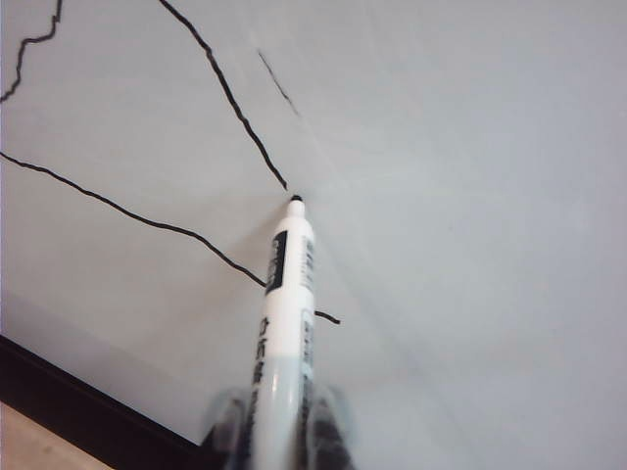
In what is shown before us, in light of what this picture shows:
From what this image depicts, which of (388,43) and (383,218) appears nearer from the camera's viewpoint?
(388,43)

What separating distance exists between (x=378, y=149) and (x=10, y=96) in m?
0.188

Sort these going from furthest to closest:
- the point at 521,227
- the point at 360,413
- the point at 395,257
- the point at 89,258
the point at 89,258, the point at 360,413, the point at 395,257, the point at 521,227

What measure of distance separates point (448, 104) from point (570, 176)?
0.141ft

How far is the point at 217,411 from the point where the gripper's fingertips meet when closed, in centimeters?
19.3

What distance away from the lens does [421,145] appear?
0.149 metres

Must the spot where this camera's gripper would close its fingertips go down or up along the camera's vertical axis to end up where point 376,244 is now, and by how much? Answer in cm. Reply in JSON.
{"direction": "up", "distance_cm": 3.3}

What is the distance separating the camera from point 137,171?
20.7cm

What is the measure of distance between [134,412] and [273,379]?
0.255 m

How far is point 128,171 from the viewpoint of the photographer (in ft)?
0.686

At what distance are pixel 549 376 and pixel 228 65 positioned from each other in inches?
6.56

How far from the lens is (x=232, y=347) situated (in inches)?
9.29

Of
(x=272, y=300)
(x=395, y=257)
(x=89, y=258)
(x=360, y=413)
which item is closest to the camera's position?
(x=272, y=300)

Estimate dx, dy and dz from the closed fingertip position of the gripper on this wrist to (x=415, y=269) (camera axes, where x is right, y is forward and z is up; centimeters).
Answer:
(4.6, 7.5, 2.3)

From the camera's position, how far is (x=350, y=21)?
5.56 inches

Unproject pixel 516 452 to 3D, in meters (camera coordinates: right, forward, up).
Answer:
(0.084, 0.190, -0.093)

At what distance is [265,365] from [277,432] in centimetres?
1.8

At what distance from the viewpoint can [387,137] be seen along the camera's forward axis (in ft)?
0.500

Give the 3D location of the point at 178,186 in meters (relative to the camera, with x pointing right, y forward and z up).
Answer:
(-0.063, 0.201, 0.021)

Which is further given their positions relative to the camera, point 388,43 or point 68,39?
point 68,39

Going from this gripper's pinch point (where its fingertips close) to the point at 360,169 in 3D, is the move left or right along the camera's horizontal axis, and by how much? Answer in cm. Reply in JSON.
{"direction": "right", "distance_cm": 2.4}

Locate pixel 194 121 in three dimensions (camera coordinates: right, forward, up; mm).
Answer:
(-51, 182, 45)

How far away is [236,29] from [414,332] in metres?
0.134

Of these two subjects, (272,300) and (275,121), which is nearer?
(272,300)

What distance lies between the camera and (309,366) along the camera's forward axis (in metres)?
0.107

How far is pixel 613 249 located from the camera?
0.140m

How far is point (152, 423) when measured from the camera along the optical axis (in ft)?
0.994
